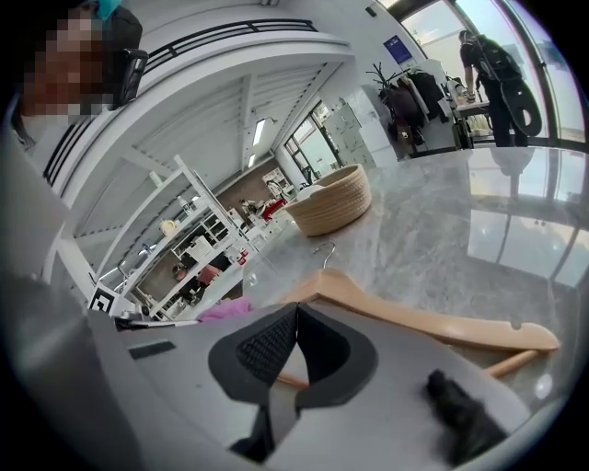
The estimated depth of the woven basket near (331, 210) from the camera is 27.3 centimetres.
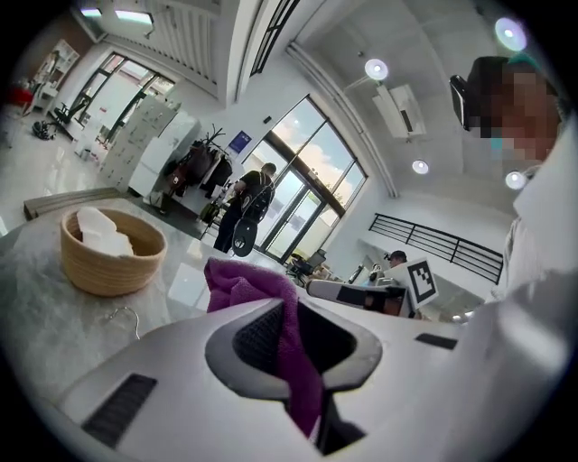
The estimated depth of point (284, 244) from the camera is 401.9 centimetres.
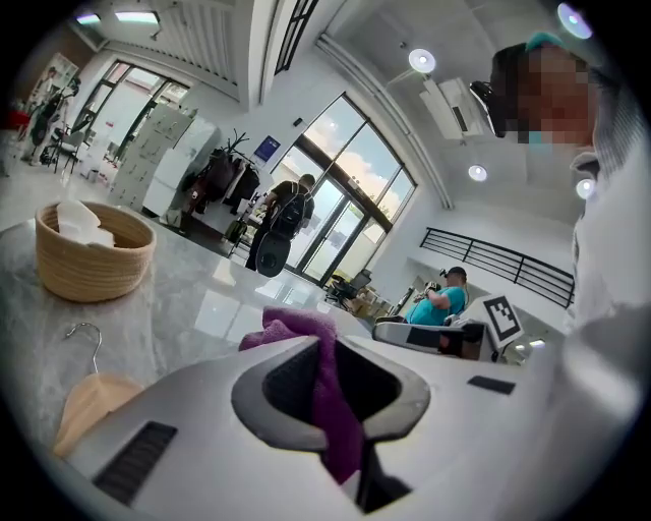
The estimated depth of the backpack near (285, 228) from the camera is 151.8 centimetres.
